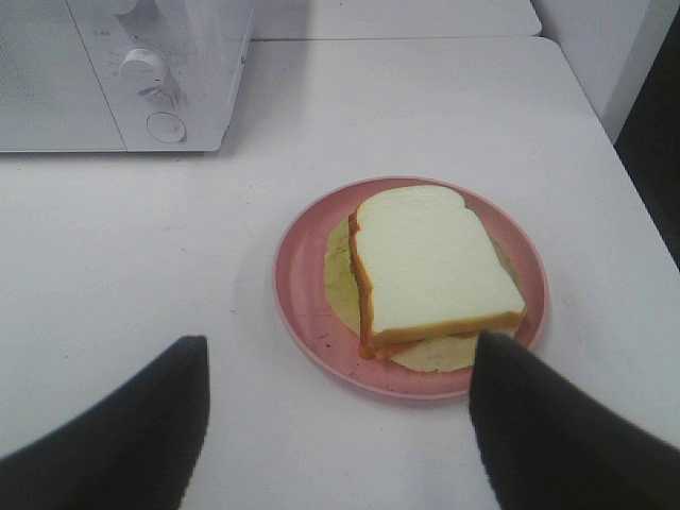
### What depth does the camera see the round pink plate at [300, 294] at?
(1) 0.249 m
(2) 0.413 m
(2)

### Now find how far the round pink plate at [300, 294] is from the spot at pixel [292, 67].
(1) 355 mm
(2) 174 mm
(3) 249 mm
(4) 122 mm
(1)

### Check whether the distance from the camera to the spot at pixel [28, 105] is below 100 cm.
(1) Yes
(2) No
(1)

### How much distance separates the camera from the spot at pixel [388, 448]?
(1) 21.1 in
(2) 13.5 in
(2)

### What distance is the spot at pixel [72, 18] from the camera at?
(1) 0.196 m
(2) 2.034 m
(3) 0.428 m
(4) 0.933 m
(3)

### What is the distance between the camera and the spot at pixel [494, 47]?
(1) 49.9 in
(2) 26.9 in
(2)

